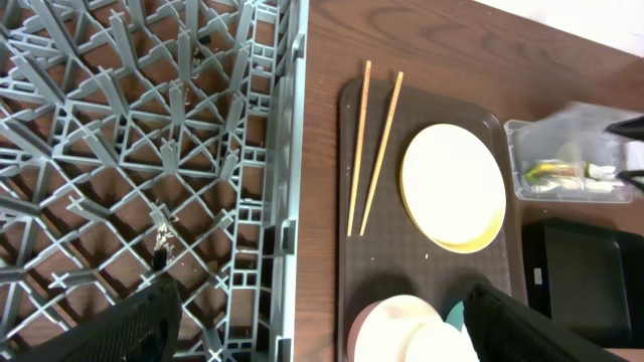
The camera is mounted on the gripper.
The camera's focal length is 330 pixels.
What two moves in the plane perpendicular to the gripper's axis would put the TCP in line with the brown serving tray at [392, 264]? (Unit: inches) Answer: It's 3.4 inches right and 8.2 inches down.
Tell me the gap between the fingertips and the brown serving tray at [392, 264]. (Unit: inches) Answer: Looks like 13.5 inches.
